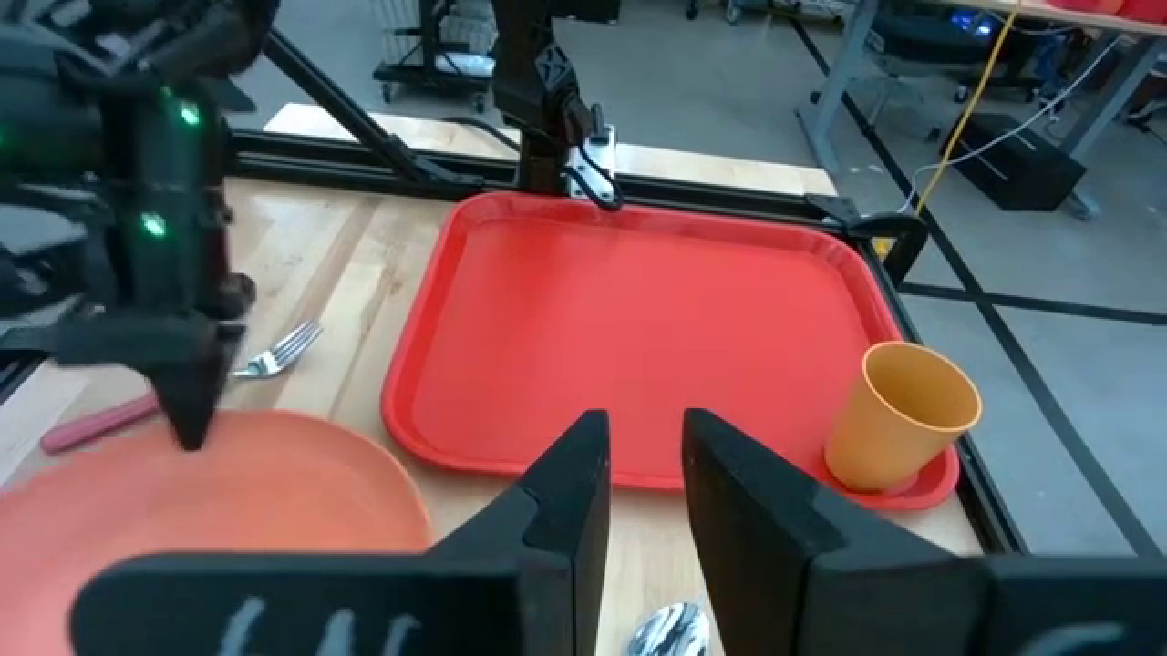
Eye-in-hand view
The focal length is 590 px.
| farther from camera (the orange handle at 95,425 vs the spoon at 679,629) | The orange handle |
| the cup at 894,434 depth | 38.0 centimeters |
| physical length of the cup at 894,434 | 10.6 centimeters |
